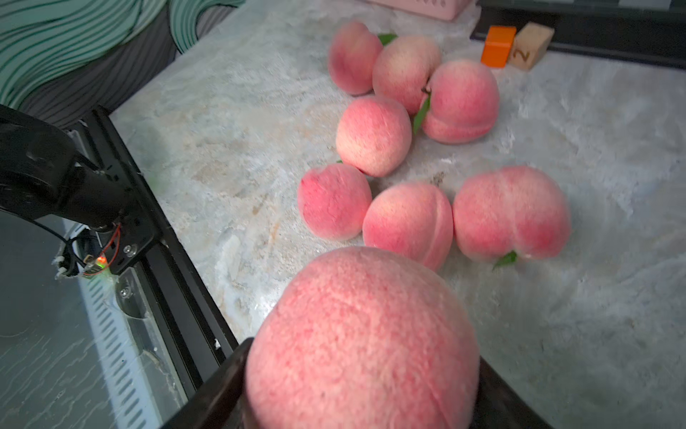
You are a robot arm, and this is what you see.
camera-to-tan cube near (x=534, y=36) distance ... 27.0 centimeters
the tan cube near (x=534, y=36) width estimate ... 3.8 centimeters
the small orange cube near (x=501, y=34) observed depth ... 28.3 centimeters
